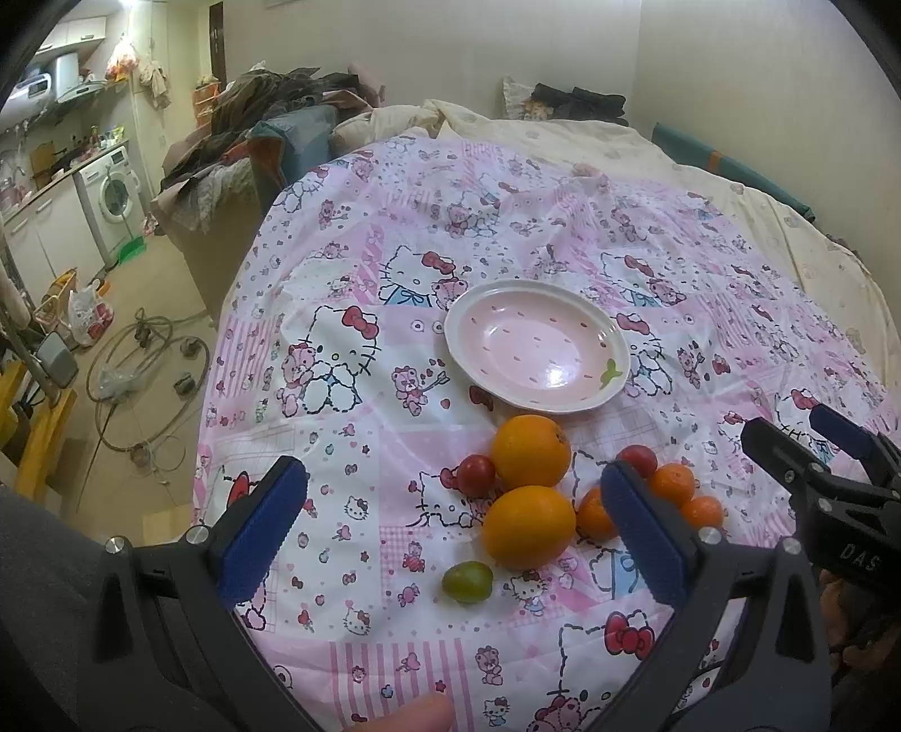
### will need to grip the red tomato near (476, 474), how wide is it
2.9 centimetres

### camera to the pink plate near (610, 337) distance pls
36.3 centimetres

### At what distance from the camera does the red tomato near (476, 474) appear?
24.4 centimetres

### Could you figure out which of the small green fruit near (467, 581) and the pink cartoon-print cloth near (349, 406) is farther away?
the pink cartoon-print cloth

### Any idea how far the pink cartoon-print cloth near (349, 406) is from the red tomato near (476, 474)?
11.7 centimetres

